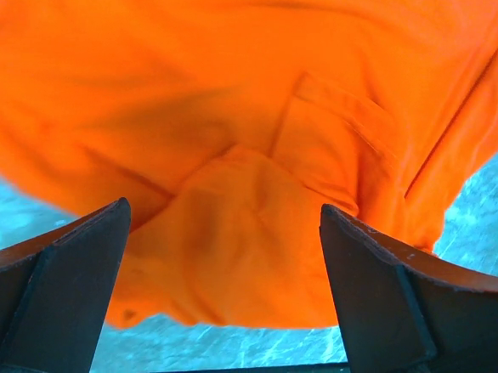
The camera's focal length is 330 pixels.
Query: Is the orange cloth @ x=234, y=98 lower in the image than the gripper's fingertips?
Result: no
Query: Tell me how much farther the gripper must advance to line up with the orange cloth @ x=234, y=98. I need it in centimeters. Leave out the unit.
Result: 7.7
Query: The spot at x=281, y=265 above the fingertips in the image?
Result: no
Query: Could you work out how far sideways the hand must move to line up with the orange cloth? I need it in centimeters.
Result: right by 0.4
